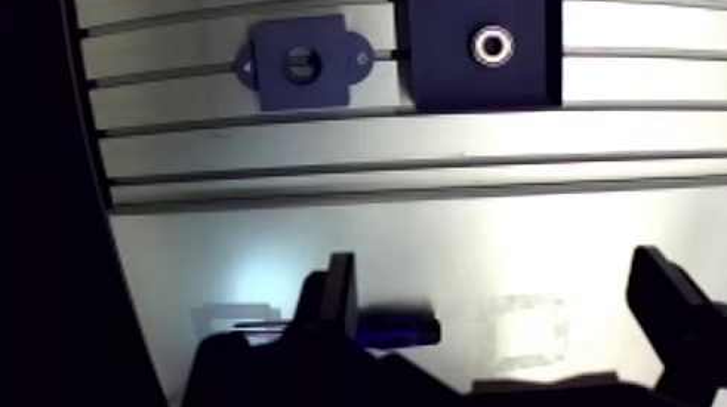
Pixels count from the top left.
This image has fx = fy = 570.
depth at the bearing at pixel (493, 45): 0.454 m.
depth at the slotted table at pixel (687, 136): 0.483 m.
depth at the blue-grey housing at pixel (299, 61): 0.469 m.
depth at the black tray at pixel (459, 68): 0.466 m.
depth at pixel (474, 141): 0.497 m.
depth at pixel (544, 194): 0.504 m.
